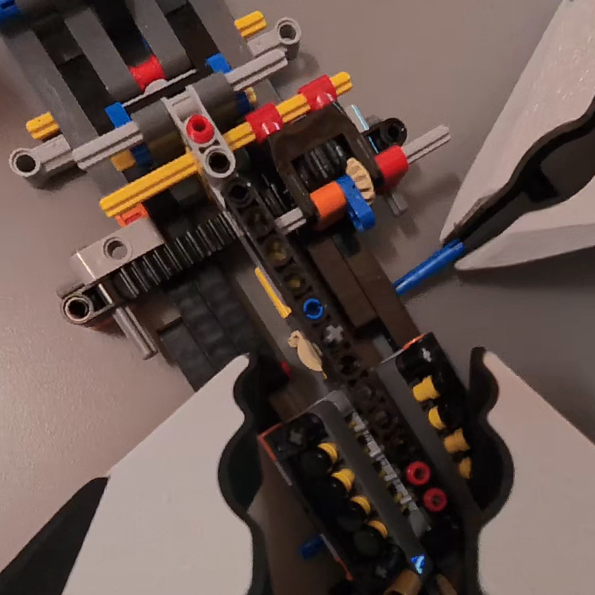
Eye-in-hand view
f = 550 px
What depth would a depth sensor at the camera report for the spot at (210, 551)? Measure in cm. 7.4 centimeters
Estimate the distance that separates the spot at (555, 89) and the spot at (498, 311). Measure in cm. 6.6 centimeters
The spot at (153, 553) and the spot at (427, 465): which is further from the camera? the spot at (427, 465)
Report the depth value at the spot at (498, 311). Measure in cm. 17.7 centimeters
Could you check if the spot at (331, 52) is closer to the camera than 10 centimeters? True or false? false
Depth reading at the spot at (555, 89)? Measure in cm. 14.1 centimeters
